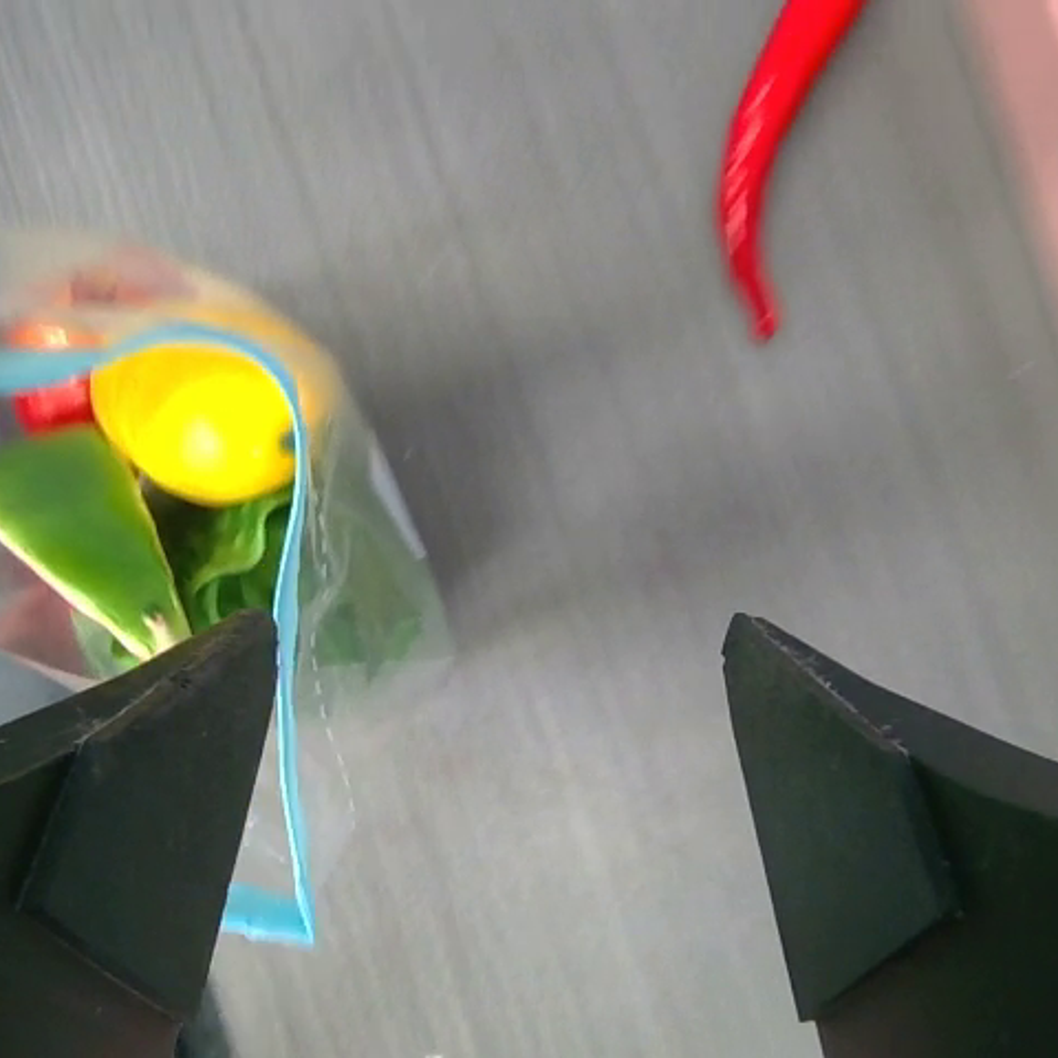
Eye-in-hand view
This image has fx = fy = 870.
<question>Identify the one closer to the camera: the watermelon slice at (56, 494) or the red chili at (810, 45). Reply in plain English.</question>
<answer>Comparing the watermelon slice at (56, 494) and the red chili at (810, 45), the smaller distance from the camera belongs to the watermelon slice.</answer>
<question>What gripper opening do I need for the watermelon slice at (56, 494)? Reply in plain English.</question>
<answer>The physical width of the watermelon slice at (56, 494) comes out to 3.7cm.</answer>
<question>Compute the norm of the vector from the watermelon slice at (56, 494) to the red chili at (810, 45). Reply in plain English.</question>
<answer>The watermelon slice at (56, 494) and the red chili at (810, 45) are 32.6cm apart.</answer>
